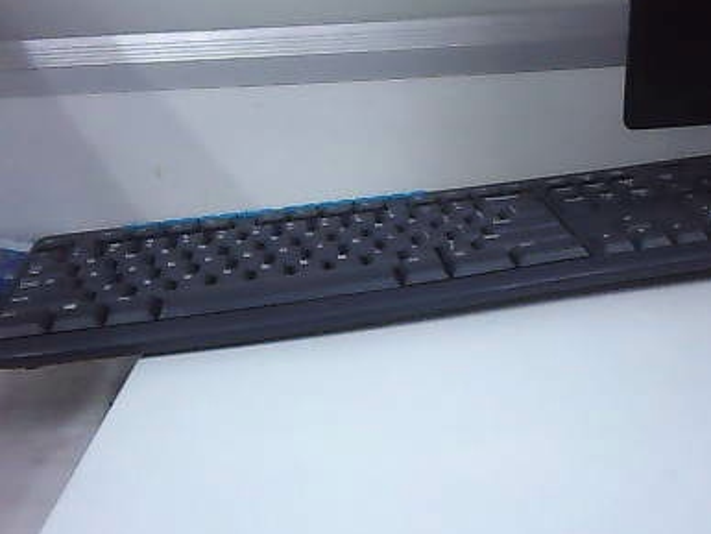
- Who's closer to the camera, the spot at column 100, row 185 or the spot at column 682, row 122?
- The spot at column 682, row 122.
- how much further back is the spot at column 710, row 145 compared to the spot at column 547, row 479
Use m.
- Approximately 0.260 m.
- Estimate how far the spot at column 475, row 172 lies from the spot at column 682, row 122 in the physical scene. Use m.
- Approximately 0.200 m.
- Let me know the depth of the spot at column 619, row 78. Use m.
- Approximately 0.546 m.
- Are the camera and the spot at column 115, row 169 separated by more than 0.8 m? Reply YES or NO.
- NO.
